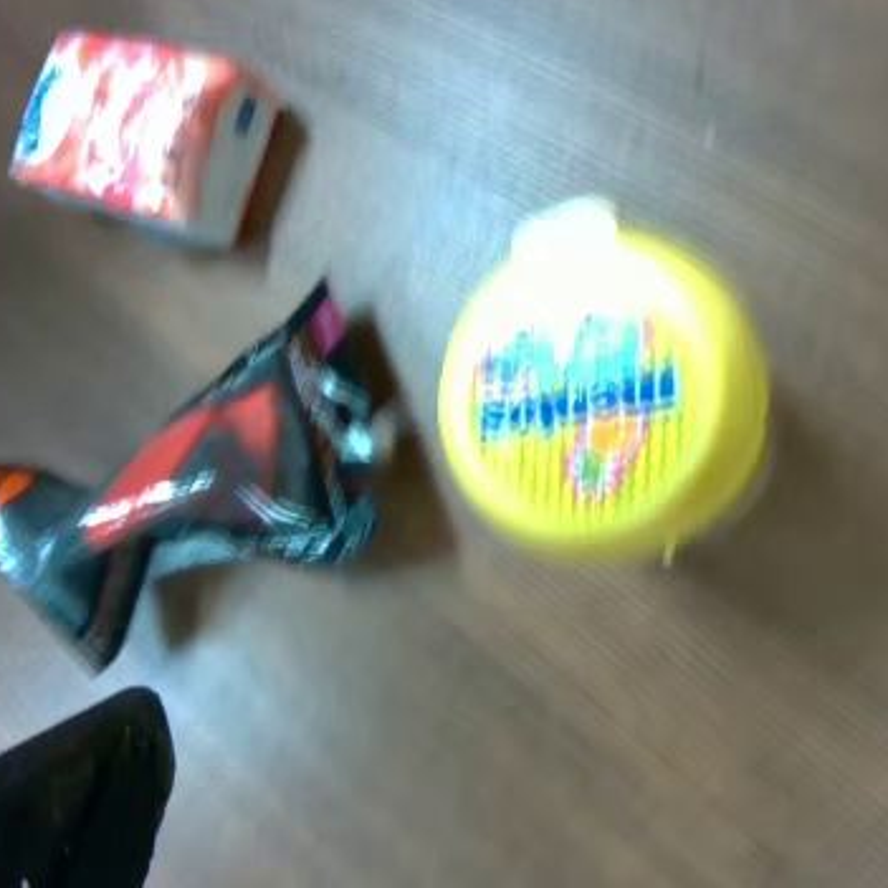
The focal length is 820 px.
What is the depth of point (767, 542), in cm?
21.1
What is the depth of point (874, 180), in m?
0.211
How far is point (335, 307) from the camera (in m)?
0.238
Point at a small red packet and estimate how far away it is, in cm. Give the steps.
Location: (150, 117)
Opposite edges: (34, 92), (260, 166)
Apparent size = √((260 - 34)² + (166 - 92)²) = 238 px
Physical size ≈ 7.2 cm
Distance = focal length × physical size / apparent size = 820 × 7.2 / 238 = 24.8 cm
